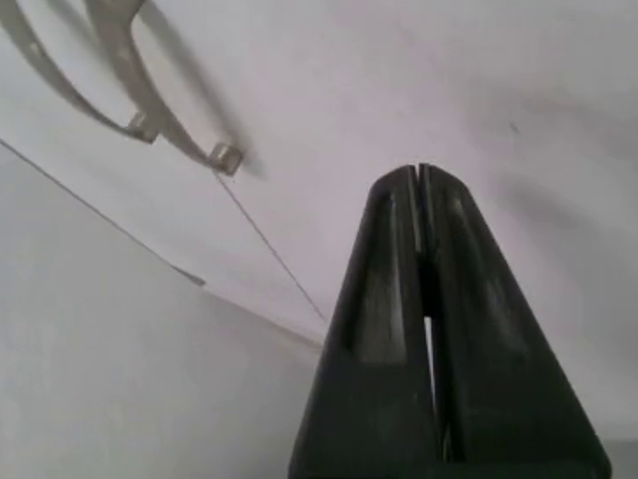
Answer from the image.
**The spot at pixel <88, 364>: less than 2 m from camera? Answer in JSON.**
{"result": true}

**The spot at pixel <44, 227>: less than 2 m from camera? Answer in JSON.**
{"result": true}

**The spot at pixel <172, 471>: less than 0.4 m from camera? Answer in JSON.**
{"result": false}

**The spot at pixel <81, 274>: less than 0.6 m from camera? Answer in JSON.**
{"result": false}

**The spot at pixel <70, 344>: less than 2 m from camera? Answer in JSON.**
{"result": true}

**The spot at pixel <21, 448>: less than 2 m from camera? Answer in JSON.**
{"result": true}

